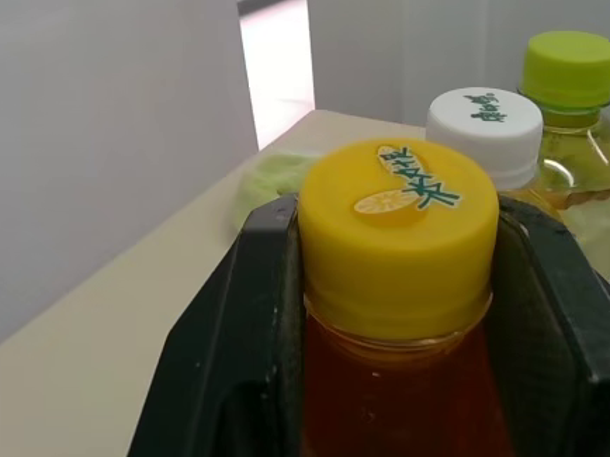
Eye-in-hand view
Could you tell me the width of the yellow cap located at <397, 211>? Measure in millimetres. About 27 mm
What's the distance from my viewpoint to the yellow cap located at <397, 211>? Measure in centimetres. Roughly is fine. About 8 cm
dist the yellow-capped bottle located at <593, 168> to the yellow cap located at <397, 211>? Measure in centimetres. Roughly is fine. About 13 cm
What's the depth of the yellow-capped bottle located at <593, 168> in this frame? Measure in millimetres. About 183 mm
